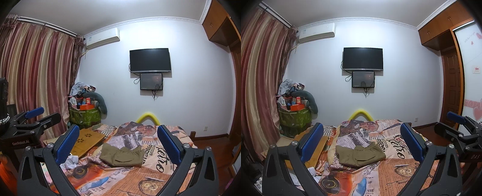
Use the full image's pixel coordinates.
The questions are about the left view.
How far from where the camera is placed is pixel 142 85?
5.110 ft

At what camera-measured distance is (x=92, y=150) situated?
0.724 meters

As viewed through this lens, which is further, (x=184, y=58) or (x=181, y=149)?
(x=184, y=58)

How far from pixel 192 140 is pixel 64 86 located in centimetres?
244.9

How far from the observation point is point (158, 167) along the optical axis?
1.279 ft

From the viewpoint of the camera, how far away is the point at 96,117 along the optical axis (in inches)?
72.71

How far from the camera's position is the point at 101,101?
1.843 meters

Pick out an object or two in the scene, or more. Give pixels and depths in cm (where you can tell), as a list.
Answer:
- wooden lap desk [86,141]: 81.4 cm
- striped curtain [37,75]

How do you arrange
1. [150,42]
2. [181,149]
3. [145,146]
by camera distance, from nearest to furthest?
1. [181,149]
2. [145,146]
3. [150,42]

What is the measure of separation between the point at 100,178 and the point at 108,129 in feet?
2.736

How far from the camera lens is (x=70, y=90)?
6.417 feet

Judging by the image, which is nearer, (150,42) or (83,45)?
(150,42)

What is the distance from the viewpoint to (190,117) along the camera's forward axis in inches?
51.67

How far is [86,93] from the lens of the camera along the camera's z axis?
184.7 cm

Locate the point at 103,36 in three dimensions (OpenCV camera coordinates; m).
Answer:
(-0.310, -1.410, 1.687)

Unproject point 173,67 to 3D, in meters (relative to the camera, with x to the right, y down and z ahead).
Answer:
(0.991, -0.569, 1.355)

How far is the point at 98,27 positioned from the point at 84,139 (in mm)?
2377

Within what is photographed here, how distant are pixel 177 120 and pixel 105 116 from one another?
1.478 metres
